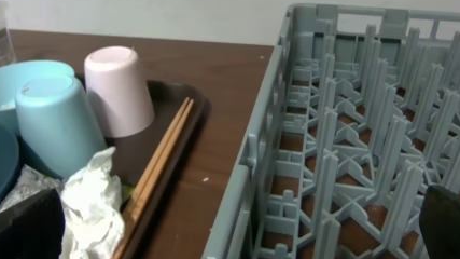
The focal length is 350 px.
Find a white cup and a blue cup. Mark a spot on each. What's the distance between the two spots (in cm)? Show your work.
White cup: pixel (113, 71), depth ≈ 35.5 cm
Blue cup: pixel (64, 139), depth ≈ 31.1 cm
Gap across the image ≈ 6.9 cm
Depth gap = 35.5 - 31.1 = 4.4 cm
Distance = √(gap across the image² + depth gap²) = √(6.9² + 4.4²) = 8.2 cm
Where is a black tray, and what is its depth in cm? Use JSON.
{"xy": [135, 146], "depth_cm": 37.4}
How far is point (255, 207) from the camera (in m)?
0.243
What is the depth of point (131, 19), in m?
0.641
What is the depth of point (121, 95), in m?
0.363
